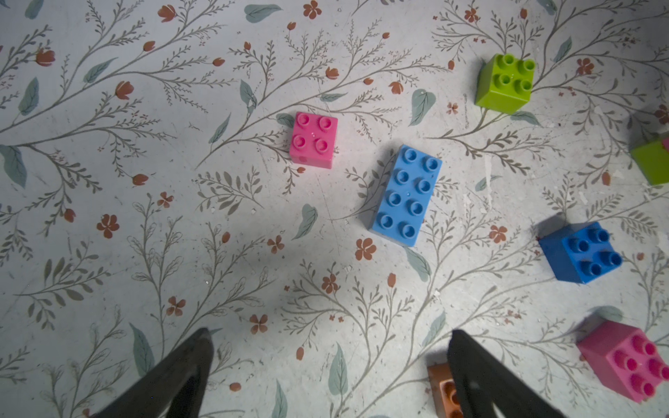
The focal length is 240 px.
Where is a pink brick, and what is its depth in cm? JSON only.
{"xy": [314, 131], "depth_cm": 17.2}
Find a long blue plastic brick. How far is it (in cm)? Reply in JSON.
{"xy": [402, 206], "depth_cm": 16.4}
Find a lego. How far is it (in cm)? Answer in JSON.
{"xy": [507, 74], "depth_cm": 17.6}
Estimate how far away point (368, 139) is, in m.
0.192
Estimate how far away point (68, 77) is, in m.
0.196
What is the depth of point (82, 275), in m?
0.174
